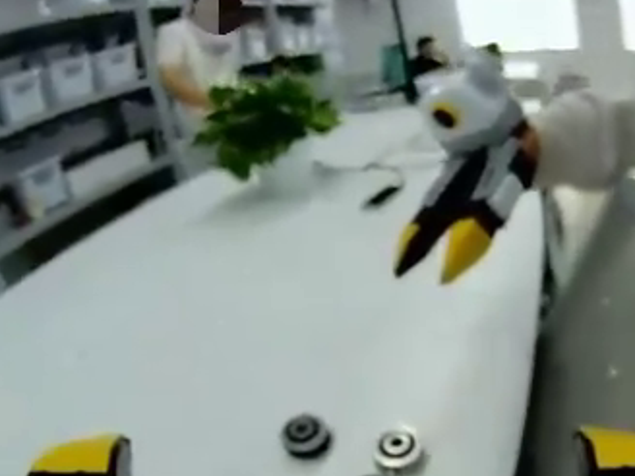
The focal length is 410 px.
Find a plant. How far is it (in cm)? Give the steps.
Pixel: (258, 117)
Endpoints: (207, 146), (310, 87)
Size in pixels = √((310 - 207)² + (146 - 87)²) = 119 px
Physical size ≈ 28.0 cm
Distance = focal length × physical size / size in pixels = 410 × 28.0 / 119 = 96.5 cm
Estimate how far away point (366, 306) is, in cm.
51.7
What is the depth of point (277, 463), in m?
0.32
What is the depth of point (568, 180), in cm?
34.6
